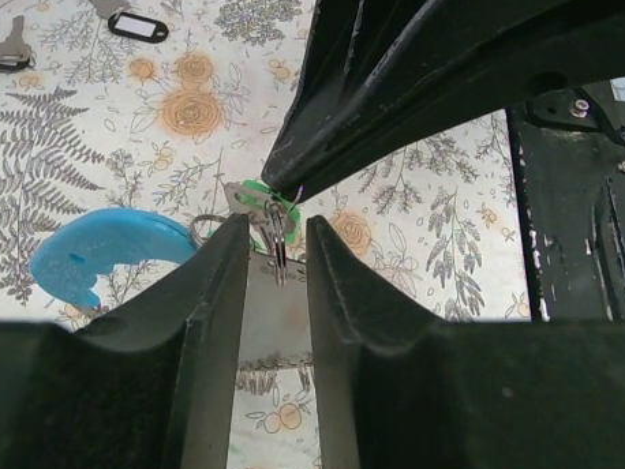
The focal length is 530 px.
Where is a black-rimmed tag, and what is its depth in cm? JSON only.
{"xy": [130, 26], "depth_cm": 41.5}
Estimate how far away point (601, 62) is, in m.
0.106
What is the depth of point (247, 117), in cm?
38.1
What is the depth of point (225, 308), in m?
0.093
